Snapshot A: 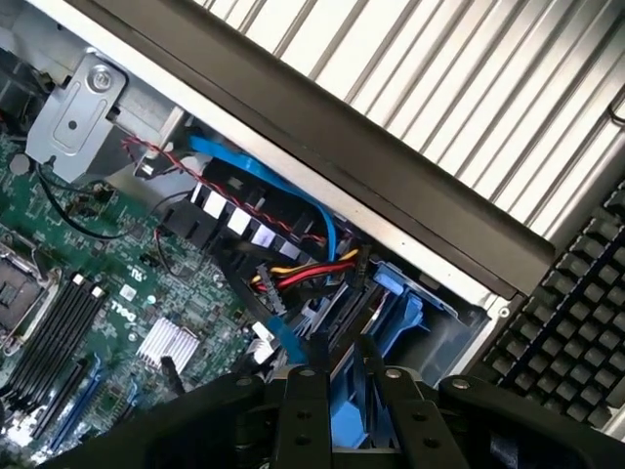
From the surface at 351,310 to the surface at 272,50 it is twenty-seven centimetres.
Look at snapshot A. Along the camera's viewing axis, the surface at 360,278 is twenty centimetres out.
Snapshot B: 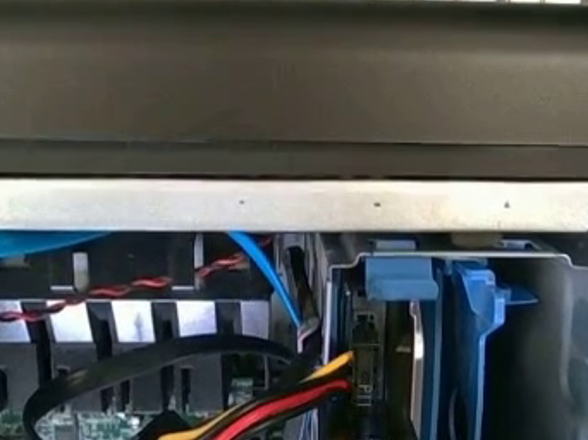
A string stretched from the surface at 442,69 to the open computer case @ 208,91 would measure five centimetres.
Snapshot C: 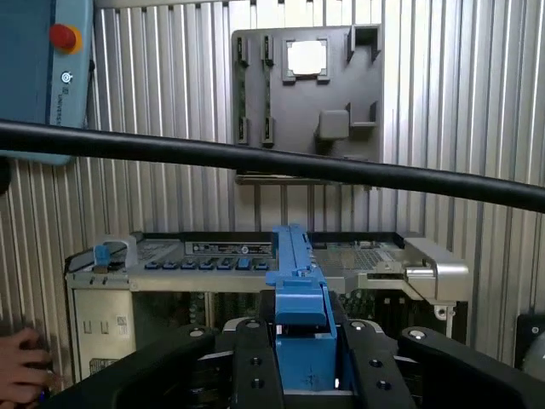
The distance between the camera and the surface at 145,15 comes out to forty-eight centimetres.
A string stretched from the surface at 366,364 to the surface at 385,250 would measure thirty-six centimetres.
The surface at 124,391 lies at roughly eight centimetres from the camera.
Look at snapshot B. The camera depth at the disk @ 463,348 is twenty centimetres.
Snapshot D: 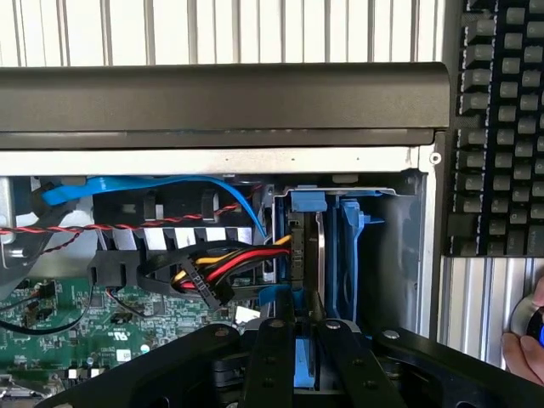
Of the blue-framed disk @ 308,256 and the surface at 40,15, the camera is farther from the surface at 40,15.
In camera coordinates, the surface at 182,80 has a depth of fourteen centimetres.
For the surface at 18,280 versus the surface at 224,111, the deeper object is the surface at 18,280.
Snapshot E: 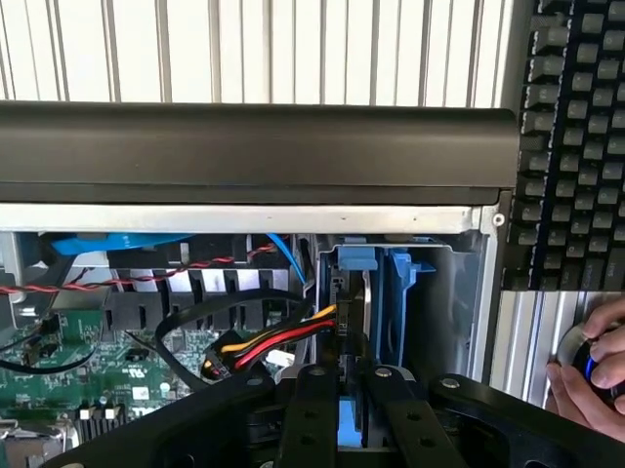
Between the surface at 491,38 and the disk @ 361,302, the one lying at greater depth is the surface at 491,38.
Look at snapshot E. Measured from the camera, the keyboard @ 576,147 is twenty-nine centimetres away.
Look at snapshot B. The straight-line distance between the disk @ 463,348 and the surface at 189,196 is ten centimetres.
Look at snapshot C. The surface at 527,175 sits forty-six centimetres from the camera.
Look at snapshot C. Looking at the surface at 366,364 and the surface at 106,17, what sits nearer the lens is the surface at 366,364.
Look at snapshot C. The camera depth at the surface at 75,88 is forty-six centimetres.
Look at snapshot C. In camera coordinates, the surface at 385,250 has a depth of forty-three centimetres.
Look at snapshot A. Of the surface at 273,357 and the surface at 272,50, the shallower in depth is the surface at 273,357.
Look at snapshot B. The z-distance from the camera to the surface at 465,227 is fourteen centimetres.
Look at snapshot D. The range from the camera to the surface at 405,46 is thirty centimetres.
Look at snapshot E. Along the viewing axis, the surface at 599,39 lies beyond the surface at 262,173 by thirteen centimetres.
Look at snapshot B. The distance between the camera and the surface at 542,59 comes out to fourteen centimetres.
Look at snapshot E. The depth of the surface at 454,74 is thirty centimetres.
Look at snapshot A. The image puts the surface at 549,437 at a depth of eight centimetres.
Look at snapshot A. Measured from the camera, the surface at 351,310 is twenty-one centimetres away.
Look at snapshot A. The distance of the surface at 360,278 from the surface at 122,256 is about twenty-six centimetres.
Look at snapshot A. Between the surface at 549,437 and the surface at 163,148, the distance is twenty centimetres.
